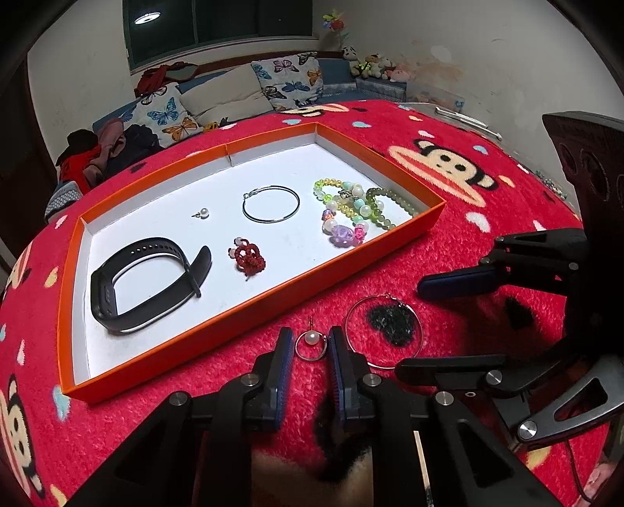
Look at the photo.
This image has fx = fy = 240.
**how far away is the surface at [256, 307] from the camera in this shot
Report lengths in meters. Roughly is fine. Answer in JSON.**
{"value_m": 0.13}

**whats closer to the camera the red plush monkey-print cloth at pixel [449, 250] or the surface at [359, 70]
Answer in JSON.**
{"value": "red plush monkey-print cloth at pixel [449, 250]"}

**Guess how far the surface at [216, 213] is from the lens. Report lengths in meters. Roughly is fine. Answer in JSON.**
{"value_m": 0.22}

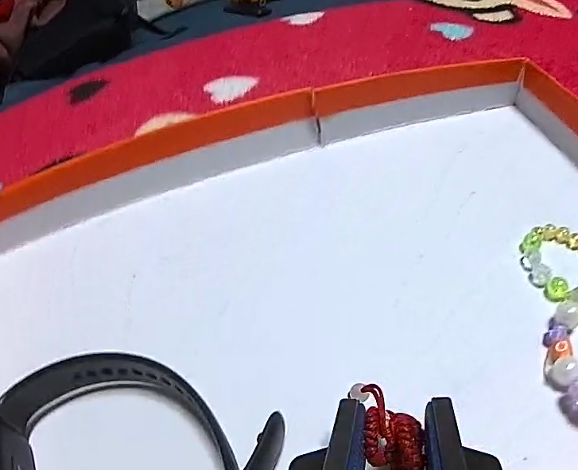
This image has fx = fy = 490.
**how far away is the shallow orange-rimmed tray at pixel [413, 87] from the camera in this shot
Report lengths in meters. Roughly is fine. Answer in JSON.**
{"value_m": 0.25}

**whats closer to the camera the surface at [76, 291] or the surface at [423, 5]
Answer in JSON.**
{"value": "surface at [76, 291]"}

**Guess how far the surface at [73, 295] is from the lens. Report lengths in meters. Roughly is fine. Answer in JSON.**
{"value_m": 0.21}

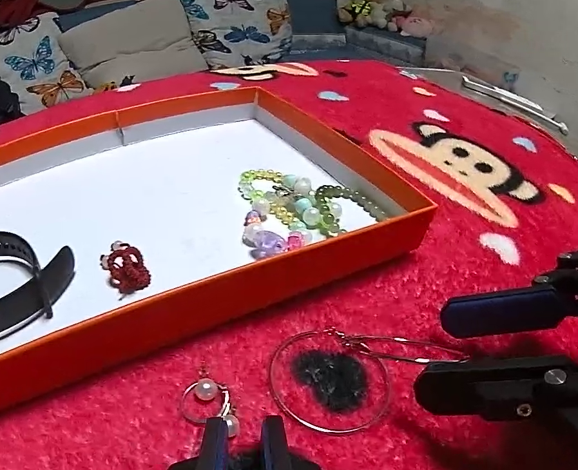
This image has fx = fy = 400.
**how far away is the orange tray at pixel [131, 328] from the camera in this shot
Report lengths in meters. Roughly is fine. Answer in JSON.**
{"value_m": 0.15}

**whats closer to the camera the pearl earrings at pixel [211, 400] or the fuzzy red monkey-print blanket at pixel [472, 238]
Answer in JSON.**
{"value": "pearl earrings"}

**Guess how far the red knotted charm at pixel [127, 270] is from the lens. Report lengths in meters. Roughly is fine. Answer in JSON.**
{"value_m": 0.18}

